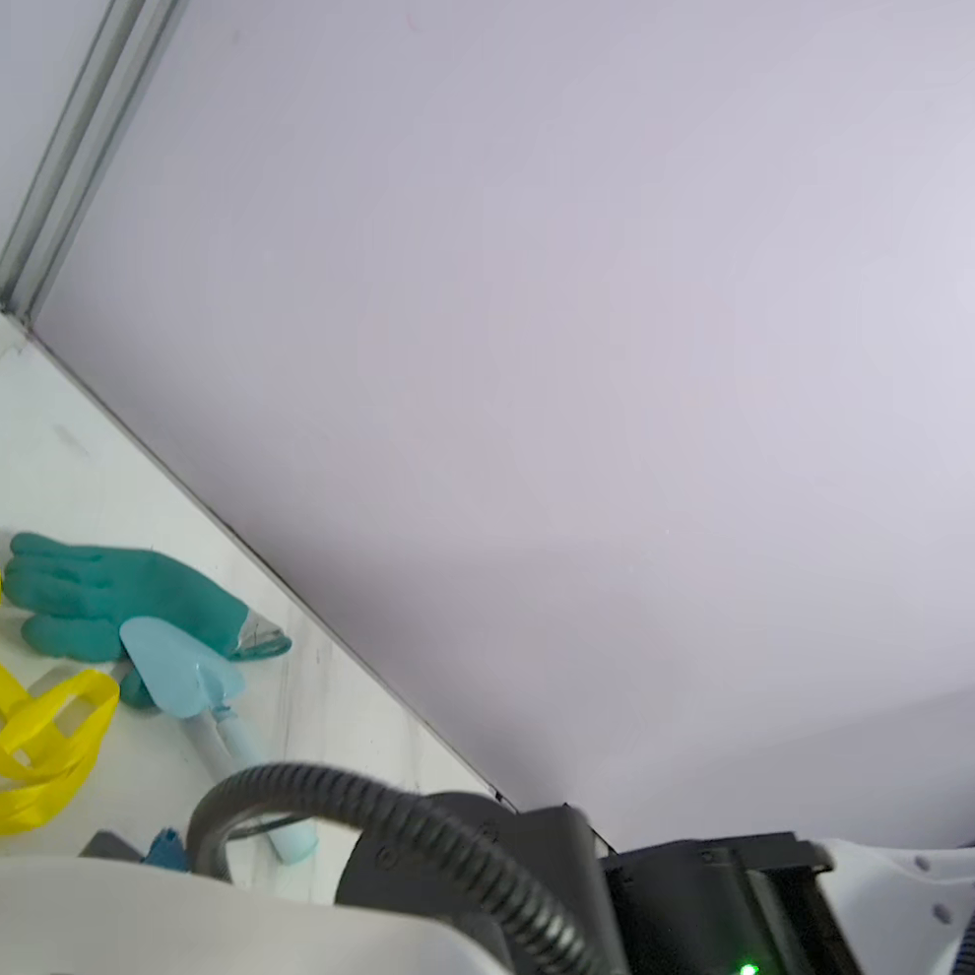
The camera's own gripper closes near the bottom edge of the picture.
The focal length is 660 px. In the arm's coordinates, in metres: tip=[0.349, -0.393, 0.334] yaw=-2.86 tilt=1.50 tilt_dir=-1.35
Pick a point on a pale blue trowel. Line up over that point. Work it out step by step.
Pale blue trowel: pixel (193, 673)
Going straight down, the gripper lands: below the picture
Error right in the picture: about -0.010 m
Error up in the picture: about 0.304 m
Picture right, in the arm's axes = (cos(yaw), sin(yaw)) = (cos(-2.86), sin(-2.86)) = (-0.961, -0.278)
Picture up, in the arm's axes = (-sin(yaw), cos(yaw)) = (0.278, -0.961)
Move = error right * picture right + error up * picture up = -0.010 * (-0.961, -0.278) + 0.304 * (0.278, -0.961) = (0.094, -0.289) m
New position = tip + move = (0.349, -0.393) + (0.094, -0.289) = (0.443, -0.682) m
Length of the move = sqrt(0.094^2 + (-0.289)^2) = 0.304 m
Lined up before moving (within 0.02 m)? 0.304 >= 0.02, so no
